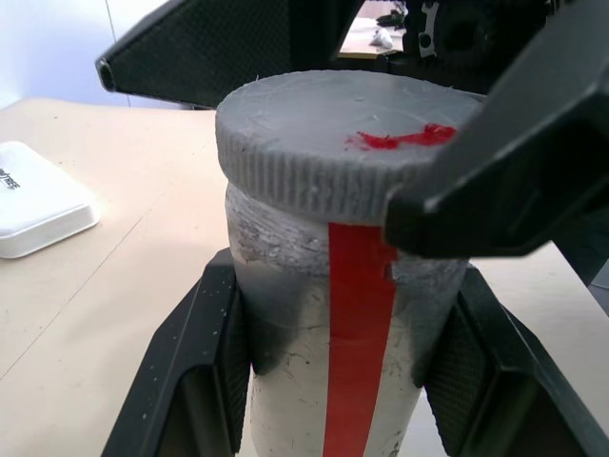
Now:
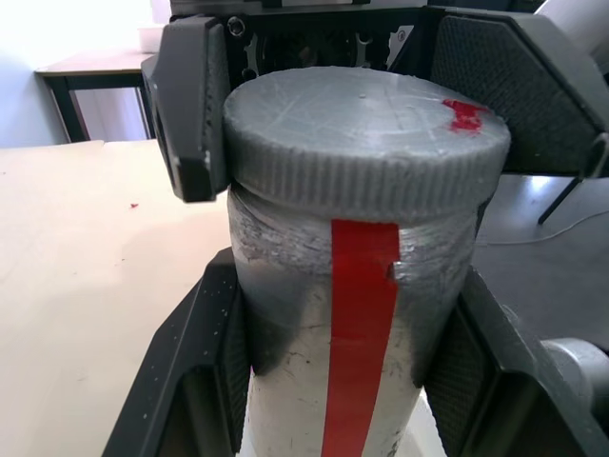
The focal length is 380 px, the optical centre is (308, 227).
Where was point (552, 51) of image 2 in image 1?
moved
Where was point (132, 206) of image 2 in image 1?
hidden
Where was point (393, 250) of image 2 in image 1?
moved
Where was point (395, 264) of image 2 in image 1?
moved
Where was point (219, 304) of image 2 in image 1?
on the gripper
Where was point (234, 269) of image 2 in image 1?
on the gripper
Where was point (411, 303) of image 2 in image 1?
on the gripper
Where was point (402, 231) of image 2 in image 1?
moved
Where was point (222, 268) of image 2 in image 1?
on the gripper
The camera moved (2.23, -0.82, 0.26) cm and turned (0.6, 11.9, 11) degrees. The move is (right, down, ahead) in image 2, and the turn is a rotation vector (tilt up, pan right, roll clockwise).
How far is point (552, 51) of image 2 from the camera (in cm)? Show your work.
Match in image 1: it moved, so can't triangulate
Depth by eye ≈ 5.9 cm
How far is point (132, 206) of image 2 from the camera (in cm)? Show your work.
Match in image 1: hidden, so can't triangulate
Depth by eye ≈ 40.4 cm
